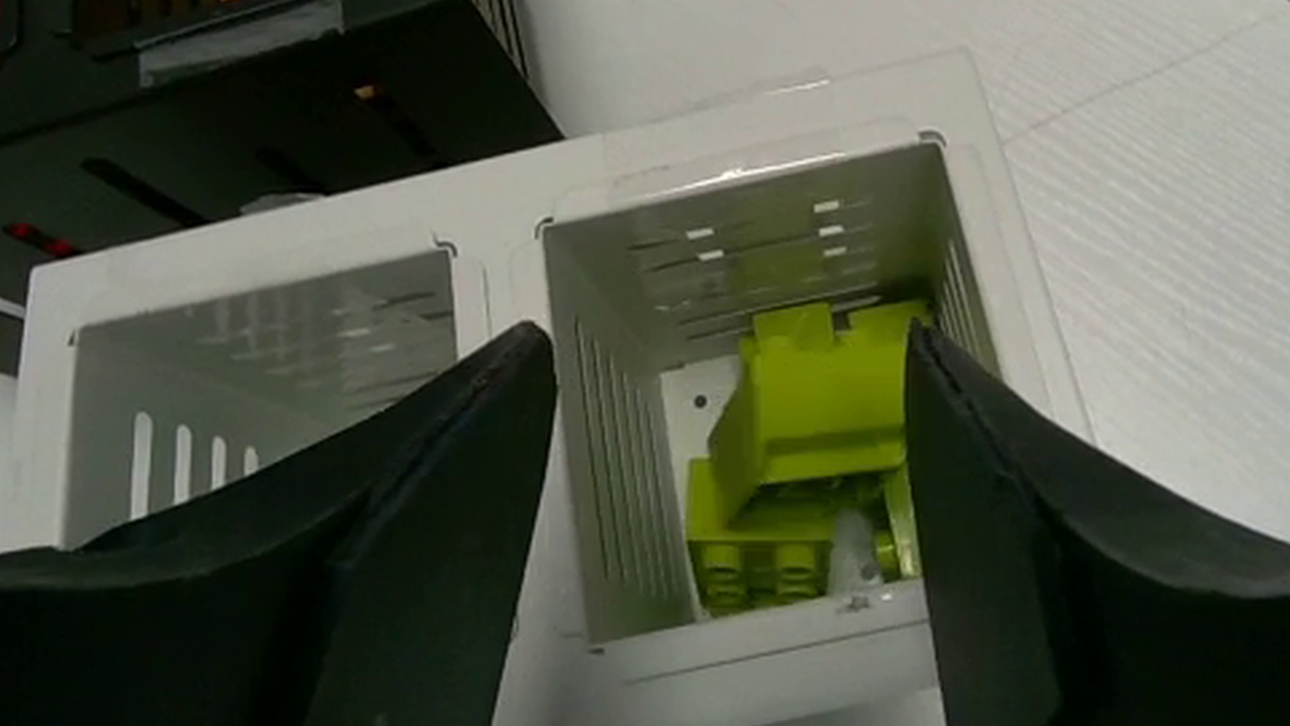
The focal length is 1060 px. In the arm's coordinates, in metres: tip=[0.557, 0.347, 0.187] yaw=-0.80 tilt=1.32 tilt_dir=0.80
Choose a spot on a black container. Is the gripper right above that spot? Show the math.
Black container: pixel (146, 103)
Going straight down, the gripper lands at: (783, 473)
Gap right in the picture ≈ -0.128 m
Gap up in the picture ≈ 0.066 m
Picture right, in the arm's axes = (cos(yaw), sin(yaw)) = (cos(-0.80), sin(-0.80)) = (0.697, -0.717)
Picture up, in the arm's axes = (-sin(yaw), cos(yaw)) = (0.717, 0.697)
Move = gap right × picture right + gap up × picture up = -0.128 × (0.697, -0.717) + 0.066 × (0.717, 0.697) = (-0.042, 0.138) m
Target = tip + move = (0.557, 0.347) + (-0.042, 0.138) = (0.515, 0.485) m
Length of the move = √((-0.042)² + 0.138²) = 0.144 m
Lined up (within 0.02 m)? 0.144 ≥ 0.02, so no
